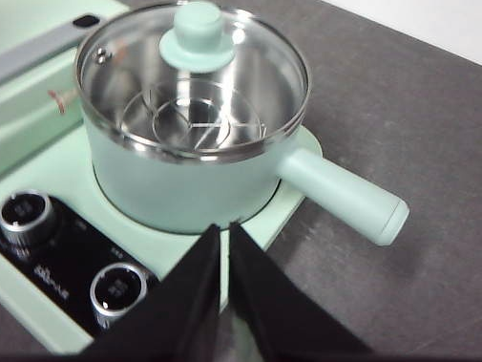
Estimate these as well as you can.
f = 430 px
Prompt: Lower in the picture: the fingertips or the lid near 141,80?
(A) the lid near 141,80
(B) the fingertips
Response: (B) the fingertips

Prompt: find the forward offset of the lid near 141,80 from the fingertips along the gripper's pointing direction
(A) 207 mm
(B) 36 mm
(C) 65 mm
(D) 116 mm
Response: (A) 207 mm

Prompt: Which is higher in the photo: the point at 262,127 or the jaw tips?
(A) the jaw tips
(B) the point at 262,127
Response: (B) the point at 262,127

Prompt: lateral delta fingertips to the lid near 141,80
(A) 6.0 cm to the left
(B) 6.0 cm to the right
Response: (A) 6.0 cm to the left

